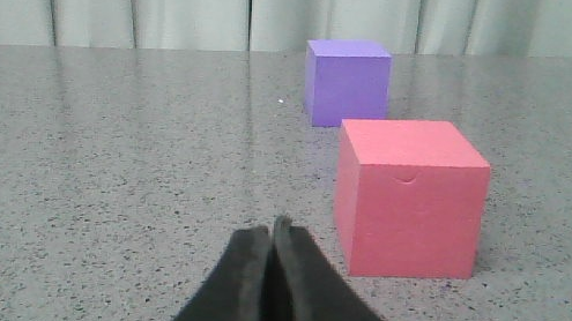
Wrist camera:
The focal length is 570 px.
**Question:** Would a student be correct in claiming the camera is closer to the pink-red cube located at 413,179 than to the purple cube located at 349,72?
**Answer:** yes

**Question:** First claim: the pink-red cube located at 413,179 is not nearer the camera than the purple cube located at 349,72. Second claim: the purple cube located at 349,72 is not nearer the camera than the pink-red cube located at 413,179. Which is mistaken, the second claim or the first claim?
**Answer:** the first claim

